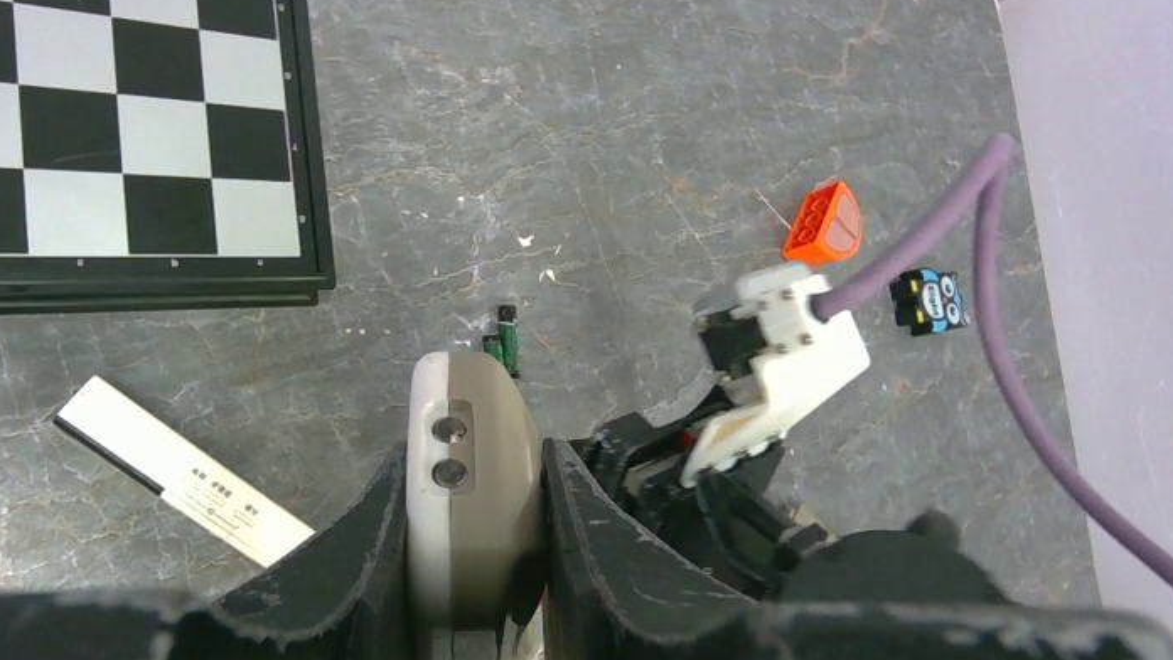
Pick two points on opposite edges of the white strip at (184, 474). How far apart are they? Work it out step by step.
True size ≈ 2.3 cm
Edge pixels: (166, 500), (200, 452)
Size in pixels = √((200 - 166)² + (500 - 452)²) = 59 px
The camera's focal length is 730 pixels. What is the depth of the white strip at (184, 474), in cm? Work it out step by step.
Depth = focal length · true size / size in pixels = 730 · 2.3 / 59 = 28.5 cm
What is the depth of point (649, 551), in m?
0.090
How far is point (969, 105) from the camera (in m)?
0.700
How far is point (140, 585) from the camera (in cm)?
31.5
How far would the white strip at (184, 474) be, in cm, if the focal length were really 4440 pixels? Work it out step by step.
Depth = focal length · true size / size in pixels = 4440 · 2.3 / 59 = 173.1 cm
